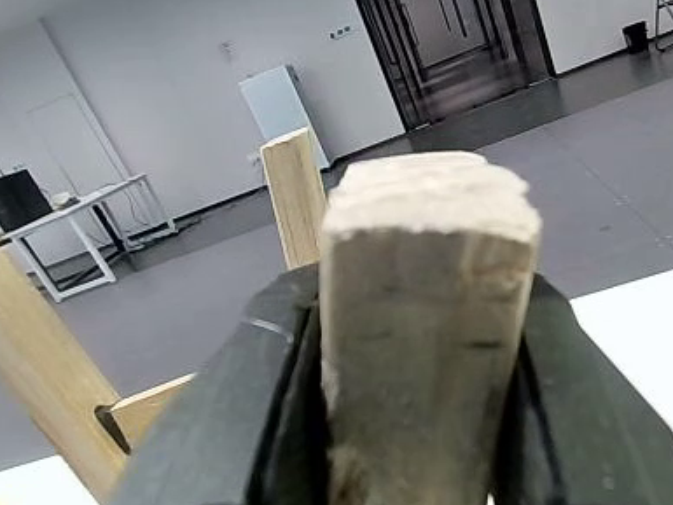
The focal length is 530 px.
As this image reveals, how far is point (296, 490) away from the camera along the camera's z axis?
65 mm

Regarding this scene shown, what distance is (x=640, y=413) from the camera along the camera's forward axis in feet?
0.188

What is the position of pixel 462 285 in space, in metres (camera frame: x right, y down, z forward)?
(0.015, 0.004, 0.061)

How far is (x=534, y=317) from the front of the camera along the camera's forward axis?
69 millimetres

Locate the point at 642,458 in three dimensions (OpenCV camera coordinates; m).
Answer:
(0.033, 0.023, 0.054)

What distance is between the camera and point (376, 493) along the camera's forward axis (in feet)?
0.241

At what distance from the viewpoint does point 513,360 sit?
64mm

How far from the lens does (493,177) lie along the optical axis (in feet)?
0.228

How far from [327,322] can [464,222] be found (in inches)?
0.82

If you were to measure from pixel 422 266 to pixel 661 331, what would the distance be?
323 millimetres

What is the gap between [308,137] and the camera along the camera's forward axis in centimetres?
20.9

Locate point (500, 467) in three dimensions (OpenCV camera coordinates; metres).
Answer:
(0.022, 0.029, 0.070)

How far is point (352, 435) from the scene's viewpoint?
0.230 ft

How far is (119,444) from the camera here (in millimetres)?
274
